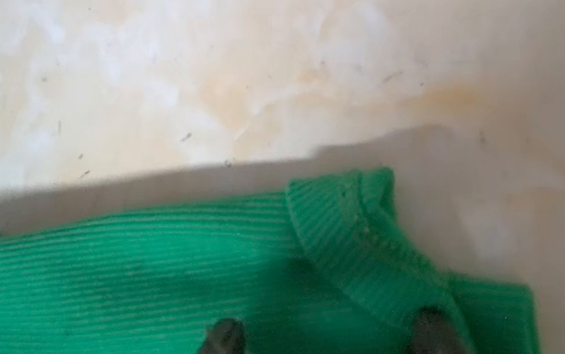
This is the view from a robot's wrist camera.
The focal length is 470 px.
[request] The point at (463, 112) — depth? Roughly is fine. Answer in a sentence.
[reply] I'd say 94 mm.
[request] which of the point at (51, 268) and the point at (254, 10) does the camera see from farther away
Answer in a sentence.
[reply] It's the point at (51, 268).
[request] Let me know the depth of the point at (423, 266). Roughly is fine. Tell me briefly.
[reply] About 96 mm.
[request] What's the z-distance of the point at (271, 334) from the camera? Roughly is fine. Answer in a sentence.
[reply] The camera is 111 mm from the point at (271, 334).
